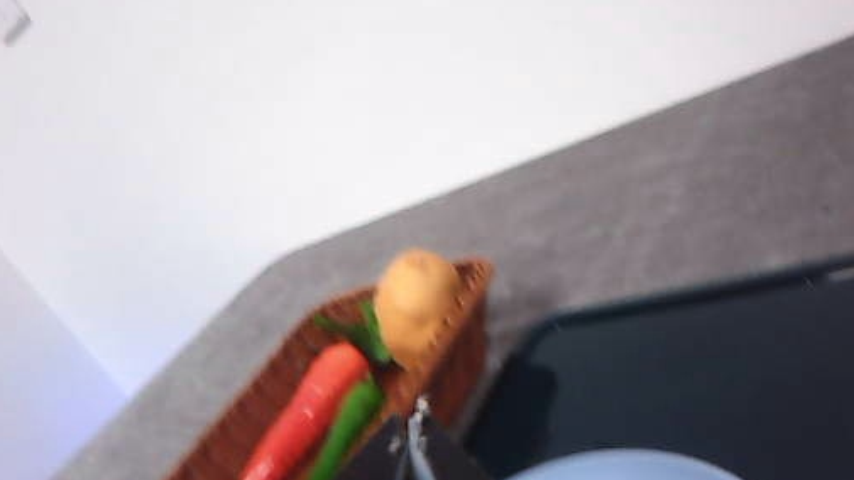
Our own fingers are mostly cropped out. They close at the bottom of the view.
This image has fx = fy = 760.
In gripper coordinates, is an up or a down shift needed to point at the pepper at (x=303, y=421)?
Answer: Down.
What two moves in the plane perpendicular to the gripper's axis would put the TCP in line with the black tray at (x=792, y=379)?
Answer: Right by 17.9 cm and down by 9.8 cm.
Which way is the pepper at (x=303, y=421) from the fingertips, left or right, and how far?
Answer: Left by 7.3 cm.
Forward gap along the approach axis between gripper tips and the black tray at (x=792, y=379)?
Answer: 21.5 cm.
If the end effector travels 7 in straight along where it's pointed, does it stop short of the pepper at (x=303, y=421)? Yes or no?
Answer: Yes.
